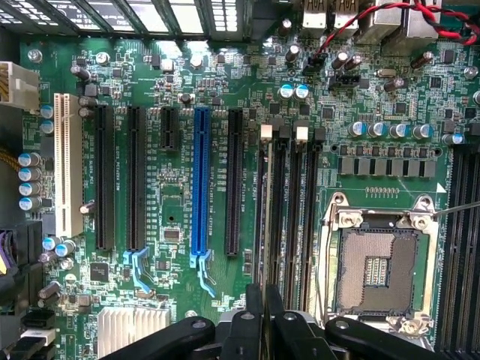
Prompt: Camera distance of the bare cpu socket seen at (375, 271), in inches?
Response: ~7.6 inches

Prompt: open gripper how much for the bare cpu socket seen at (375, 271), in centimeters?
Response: ~4.9 centimeters

